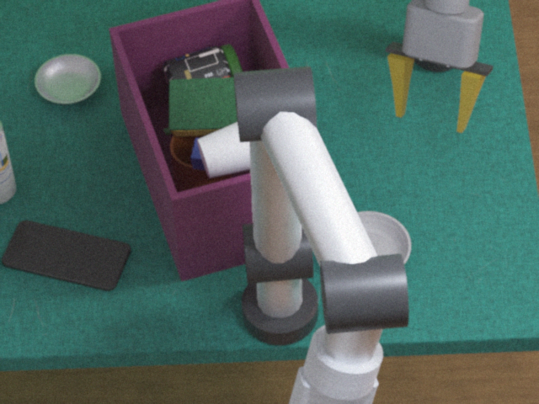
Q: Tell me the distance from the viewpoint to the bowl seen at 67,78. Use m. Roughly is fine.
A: 2.4 m
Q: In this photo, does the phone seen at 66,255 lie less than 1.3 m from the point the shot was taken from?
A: No
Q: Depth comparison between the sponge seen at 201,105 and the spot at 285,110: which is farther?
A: The sponge seen at 201,105
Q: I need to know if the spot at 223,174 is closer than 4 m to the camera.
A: Yes
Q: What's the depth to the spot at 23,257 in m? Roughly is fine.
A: 2.3 m
